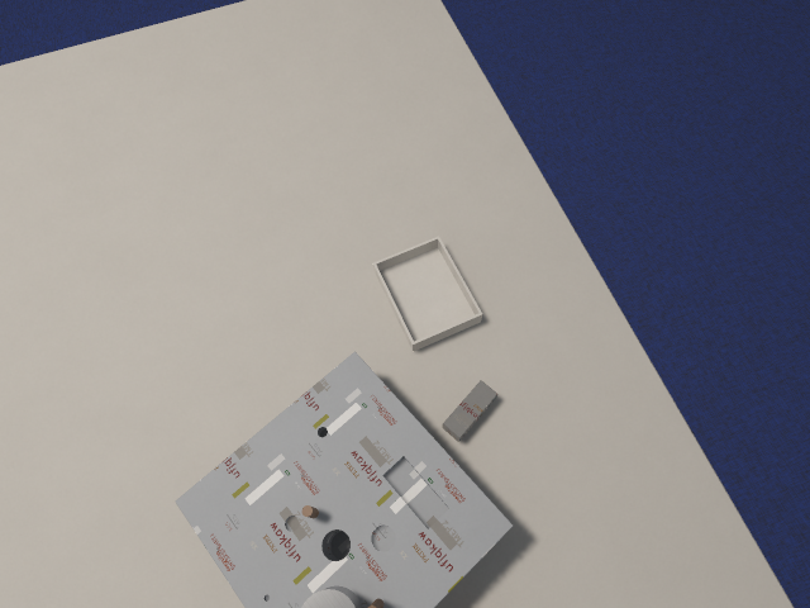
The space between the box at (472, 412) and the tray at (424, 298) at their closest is 61 mm.
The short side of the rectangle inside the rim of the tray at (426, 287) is 75 mm.
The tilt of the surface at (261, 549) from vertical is 90°.
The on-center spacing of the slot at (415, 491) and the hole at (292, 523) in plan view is 104 mm.
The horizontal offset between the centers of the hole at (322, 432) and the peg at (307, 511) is 66 mm.
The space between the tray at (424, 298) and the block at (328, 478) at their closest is 54 mm.
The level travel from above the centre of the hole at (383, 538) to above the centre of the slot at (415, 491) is 44 mm.
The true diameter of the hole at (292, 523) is 12 mm.
